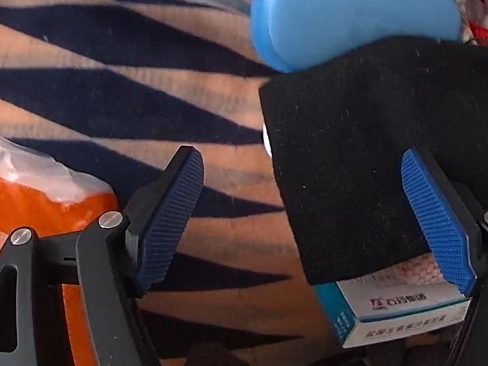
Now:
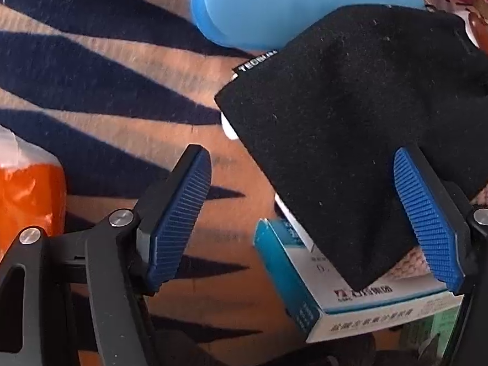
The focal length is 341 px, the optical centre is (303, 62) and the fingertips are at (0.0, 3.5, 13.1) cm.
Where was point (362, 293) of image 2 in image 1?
[397, 301]
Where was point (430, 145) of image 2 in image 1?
[467, 160]
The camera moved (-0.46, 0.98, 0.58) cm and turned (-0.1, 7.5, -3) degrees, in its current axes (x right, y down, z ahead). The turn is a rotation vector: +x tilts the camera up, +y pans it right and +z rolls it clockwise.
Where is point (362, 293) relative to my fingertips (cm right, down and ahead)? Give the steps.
Match in image 1: (397, 301)
Lens distortion: too large to triangulate
Depth: about 11.1 cm
Right of the camera: about 2.3 cm
Down from the camera: about 9.1 cm
From the fingertips = (right, down, depth) - fingertips = (2.3, 9.1, 11.1) - (0.0, 3.5, 13.1) = (2.3, 5.6, -2.0) cm
Would the fingertips close on that exact spot? no
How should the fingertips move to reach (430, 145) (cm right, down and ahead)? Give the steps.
Match in image 1: (467, 160)
Lens distortion: too large to triangulate
Depth: about 12.2 cm
Right of the camera: about 4.9 cm
Down from the camera: about 3.2 cm
From the fingertips = (right, down, depth) - fingertips = (4.9, 3.2, 12.2) - (0.0, 3.5, 13.1) = (4.9, -0.3, -0.9) cm
Would the fingertips close on that exact spot? maybe
